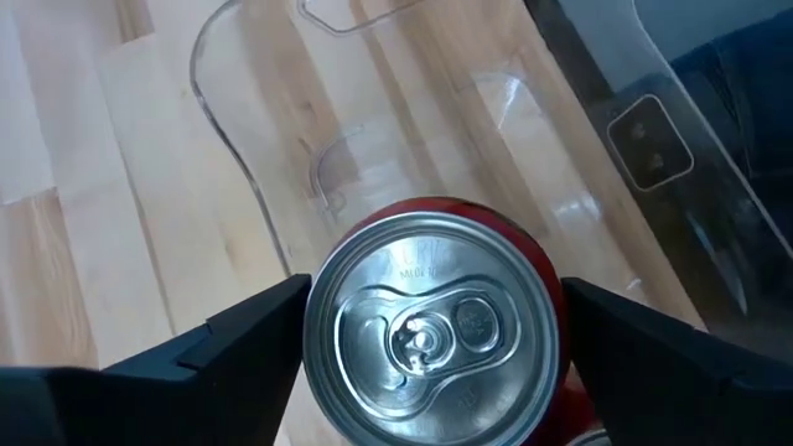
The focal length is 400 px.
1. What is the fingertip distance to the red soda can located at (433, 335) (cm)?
The red soda can located at (433, 335) is 2.6cm away.
